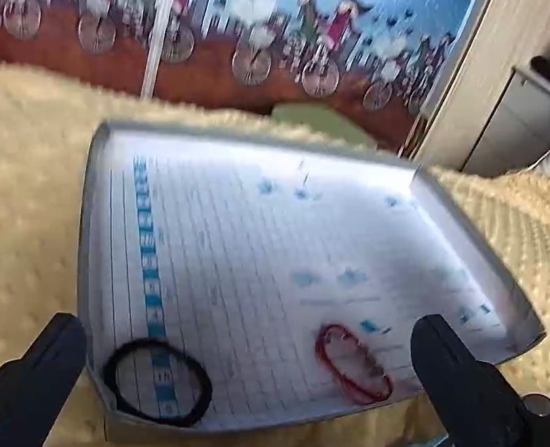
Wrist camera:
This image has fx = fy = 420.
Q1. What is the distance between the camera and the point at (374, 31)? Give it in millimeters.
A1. 914 mm, roughly.

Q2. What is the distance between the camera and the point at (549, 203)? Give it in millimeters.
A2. 716 mm, roughly.

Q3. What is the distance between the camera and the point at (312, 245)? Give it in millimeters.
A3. 329 mm, roughly.

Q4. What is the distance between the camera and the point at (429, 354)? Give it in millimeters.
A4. 98 mm, roughly.

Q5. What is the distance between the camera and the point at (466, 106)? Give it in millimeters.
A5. 1206 mm, roughly.

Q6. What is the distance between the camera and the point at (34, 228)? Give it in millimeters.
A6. 237 mm, roughly.

